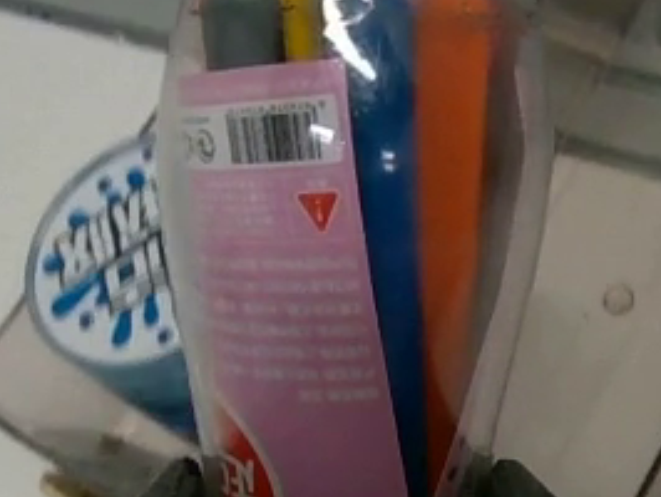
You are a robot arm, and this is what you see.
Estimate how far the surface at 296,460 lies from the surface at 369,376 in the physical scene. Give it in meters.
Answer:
0.014m
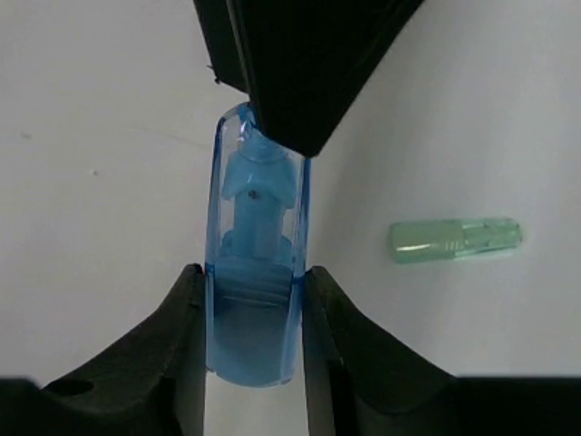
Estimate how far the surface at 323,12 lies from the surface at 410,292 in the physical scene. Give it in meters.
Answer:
0.315m
